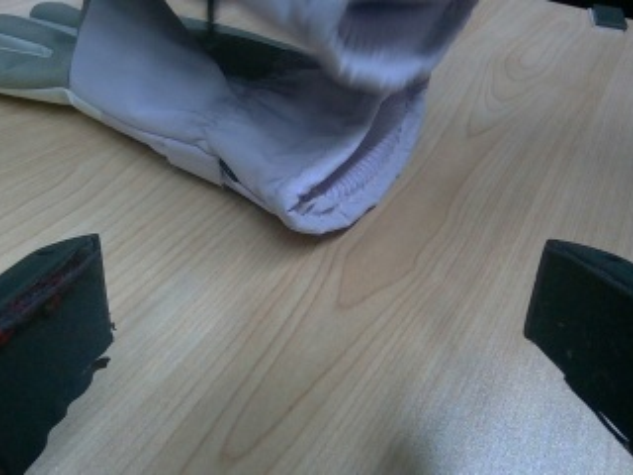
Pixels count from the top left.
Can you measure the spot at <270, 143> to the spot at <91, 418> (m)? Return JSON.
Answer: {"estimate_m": 0.107}
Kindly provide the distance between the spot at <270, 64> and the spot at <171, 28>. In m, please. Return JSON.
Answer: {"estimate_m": 0.048}
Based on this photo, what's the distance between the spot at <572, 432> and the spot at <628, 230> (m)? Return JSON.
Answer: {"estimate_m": 0.099}
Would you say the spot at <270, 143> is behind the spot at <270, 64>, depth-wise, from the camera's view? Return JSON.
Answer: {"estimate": false}
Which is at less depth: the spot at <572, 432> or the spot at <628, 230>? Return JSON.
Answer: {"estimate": "spot at <572, 432>"}
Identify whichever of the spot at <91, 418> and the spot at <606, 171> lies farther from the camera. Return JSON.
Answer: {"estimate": "spot at <606, 171>"}
